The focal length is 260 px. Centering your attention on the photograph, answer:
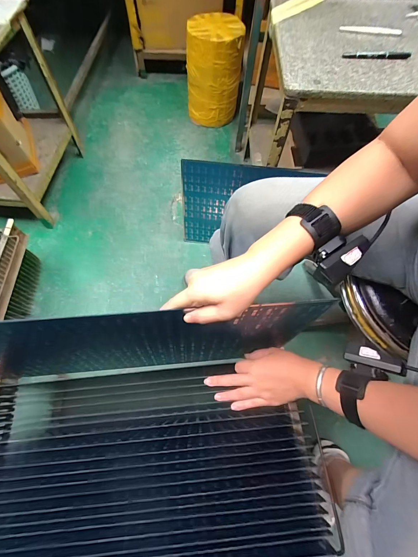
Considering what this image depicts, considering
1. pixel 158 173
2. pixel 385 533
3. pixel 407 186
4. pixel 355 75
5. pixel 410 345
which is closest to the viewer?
pixel 407 186

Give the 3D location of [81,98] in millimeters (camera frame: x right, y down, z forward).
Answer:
(-648, -917, 1257)

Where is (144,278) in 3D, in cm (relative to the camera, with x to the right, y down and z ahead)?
(-22.0, -0.4, 88.5)

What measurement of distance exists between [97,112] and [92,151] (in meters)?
0.266

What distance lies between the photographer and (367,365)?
0.378 meters

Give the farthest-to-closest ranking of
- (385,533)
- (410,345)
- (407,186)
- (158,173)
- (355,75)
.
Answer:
(158,173)
(355,75)
(410,345)
(385,533)
(407,186)

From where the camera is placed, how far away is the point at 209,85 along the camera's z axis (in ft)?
3.296

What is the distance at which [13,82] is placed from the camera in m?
0.955

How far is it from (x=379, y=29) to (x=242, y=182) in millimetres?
448

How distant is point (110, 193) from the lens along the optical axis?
991mm

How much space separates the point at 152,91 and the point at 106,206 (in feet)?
2.402

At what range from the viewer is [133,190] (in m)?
1.017

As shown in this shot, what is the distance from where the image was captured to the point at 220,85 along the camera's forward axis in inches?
39.93

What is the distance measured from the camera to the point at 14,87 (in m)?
0.964

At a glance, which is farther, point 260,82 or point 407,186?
point 260,82

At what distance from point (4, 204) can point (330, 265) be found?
97.7 cm

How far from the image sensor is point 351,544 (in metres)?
0.402

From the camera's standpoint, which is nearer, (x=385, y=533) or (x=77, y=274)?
(x=385, y=533)

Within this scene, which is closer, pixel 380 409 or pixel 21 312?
pixel 380 409

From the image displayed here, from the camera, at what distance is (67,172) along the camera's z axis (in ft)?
3.370

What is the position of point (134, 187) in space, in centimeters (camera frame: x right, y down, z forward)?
(-30.1, -36.6, 102.0)

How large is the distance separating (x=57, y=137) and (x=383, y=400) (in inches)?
45.76

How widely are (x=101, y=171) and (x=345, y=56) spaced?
88.3cm
